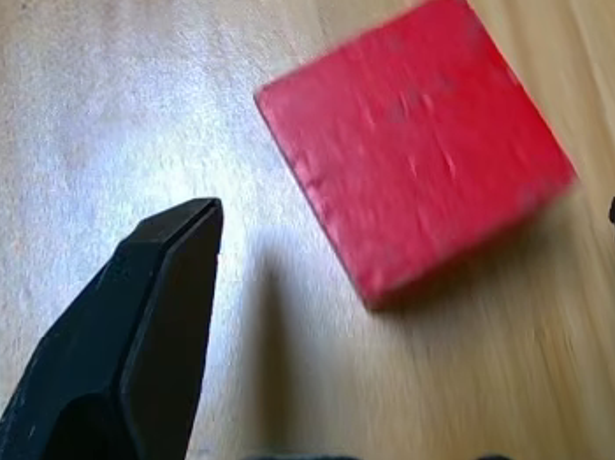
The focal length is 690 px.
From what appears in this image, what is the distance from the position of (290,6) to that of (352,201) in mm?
72

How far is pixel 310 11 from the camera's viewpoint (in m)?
0.158

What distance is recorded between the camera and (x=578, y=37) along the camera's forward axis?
0.152 meters

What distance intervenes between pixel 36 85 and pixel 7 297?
4.9 centimetres

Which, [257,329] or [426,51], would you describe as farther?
[257,329]

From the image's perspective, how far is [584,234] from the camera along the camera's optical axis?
14.4 centimetres

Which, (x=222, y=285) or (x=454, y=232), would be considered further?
(x=222, y=285)

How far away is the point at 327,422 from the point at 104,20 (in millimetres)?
104

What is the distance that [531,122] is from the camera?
10.6cm

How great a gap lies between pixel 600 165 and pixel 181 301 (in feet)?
0.314

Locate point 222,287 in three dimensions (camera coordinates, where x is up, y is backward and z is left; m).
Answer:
(-0.012, -0.149, 0.018)

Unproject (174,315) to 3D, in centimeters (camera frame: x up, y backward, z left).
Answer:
(-1.2, -10.0, 1.9)

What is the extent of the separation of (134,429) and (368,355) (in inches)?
2.72

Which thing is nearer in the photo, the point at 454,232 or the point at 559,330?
the point at 454,232

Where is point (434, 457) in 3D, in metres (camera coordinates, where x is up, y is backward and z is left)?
(-0.045, -0.139, -0.026)

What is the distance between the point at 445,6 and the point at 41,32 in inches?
3.94

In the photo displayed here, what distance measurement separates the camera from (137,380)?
0.278ft

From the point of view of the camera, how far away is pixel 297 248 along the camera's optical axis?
0.149 metres

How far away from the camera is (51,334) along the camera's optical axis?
87 mm

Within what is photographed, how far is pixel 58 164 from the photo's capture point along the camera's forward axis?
0.157 m

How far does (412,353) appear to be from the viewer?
143mm
